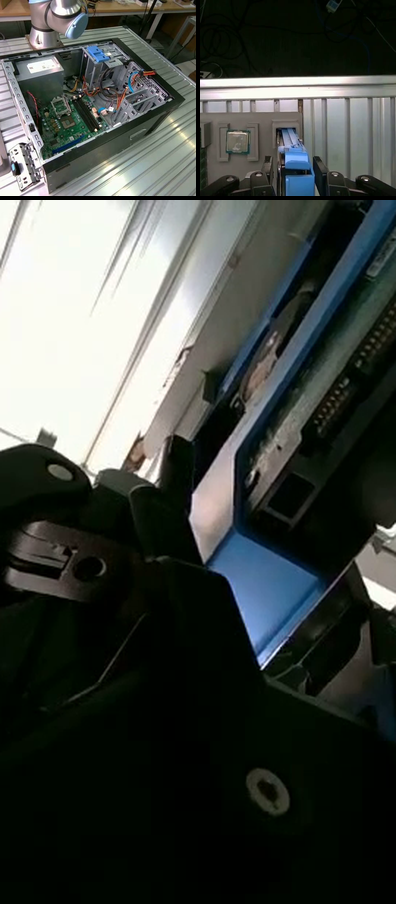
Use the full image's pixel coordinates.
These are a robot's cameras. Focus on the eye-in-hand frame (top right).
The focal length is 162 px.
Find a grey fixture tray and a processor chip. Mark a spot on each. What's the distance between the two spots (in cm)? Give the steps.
Grey fixture tray: pixel (211, 120), depth ≈ 25.7 cm
Processor chip: pixel (238, 141), depth ≈ 24.9 cm
Difference across the image ≈ 5.6 cm
Depth difference = 25.7 − 24.9 = 0.8 cm
Straight-line distance = √(difference across the image² + depth difference²) = √(5.6² + 0.8²) = 5.7 cm
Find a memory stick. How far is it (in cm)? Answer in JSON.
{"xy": [202, 164], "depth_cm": 24.2}
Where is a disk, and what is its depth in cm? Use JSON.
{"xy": [292, 142], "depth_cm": 16.3}
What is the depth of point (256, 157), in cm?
25.2
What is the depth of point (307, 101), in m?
0.27
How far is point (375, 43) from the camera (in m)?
1.10
